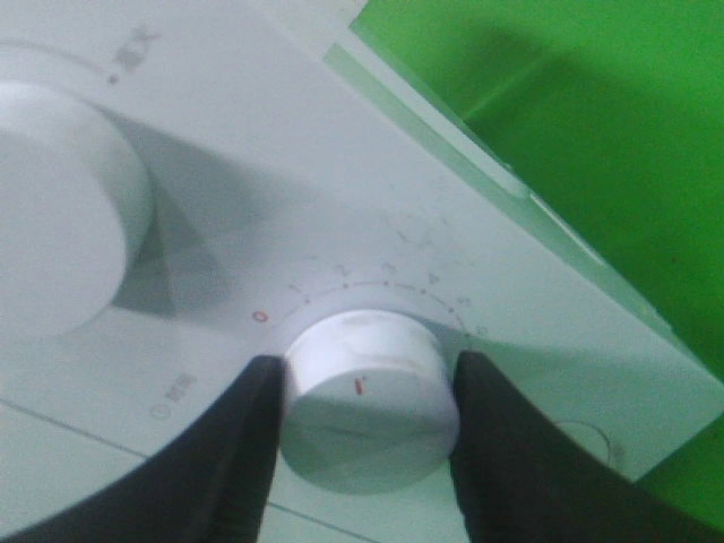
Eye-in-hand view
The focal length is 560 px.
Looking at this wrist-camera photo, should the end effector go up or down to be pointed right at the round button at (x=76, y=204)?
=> up
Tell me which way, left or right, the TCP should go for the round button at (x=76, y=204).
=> left
